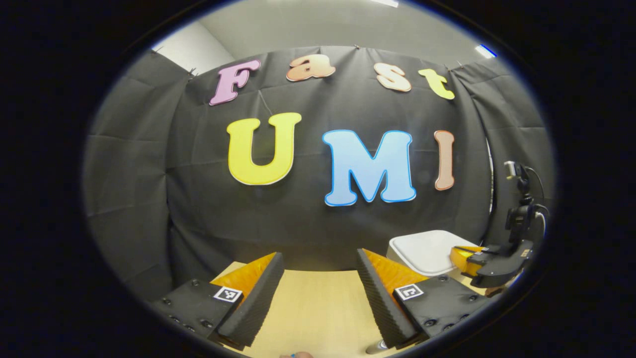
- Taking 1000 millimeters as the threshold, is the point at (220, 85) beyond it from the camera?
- nope
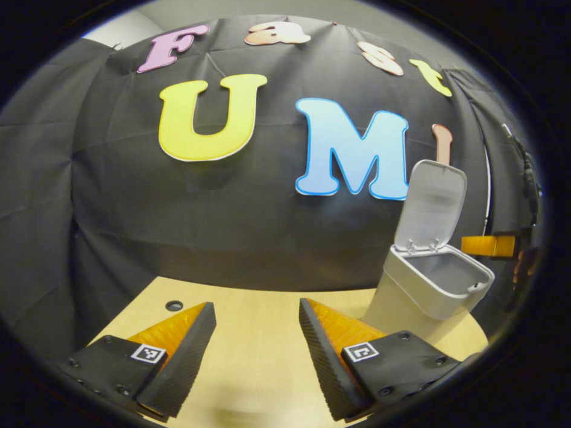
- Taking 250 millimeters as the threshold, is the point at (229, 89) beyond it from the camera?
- yep
